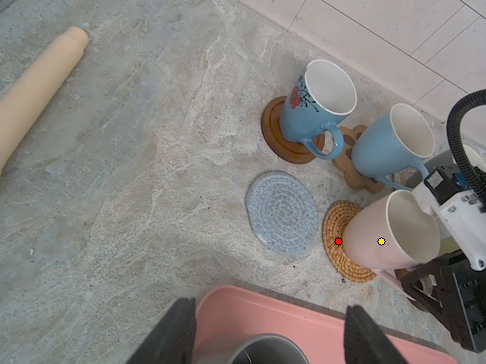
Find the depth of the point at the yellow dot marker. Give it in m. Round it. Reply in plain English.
About 0.35 metres from the camera.
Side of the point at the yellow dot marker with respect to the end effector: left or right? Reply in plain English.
Right.
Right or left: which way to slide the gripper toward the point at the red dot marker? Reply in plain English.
Right for the point at the red dot marker.
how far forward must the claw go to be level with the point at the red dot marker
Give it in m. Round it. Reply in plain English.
0.26 metres forward.
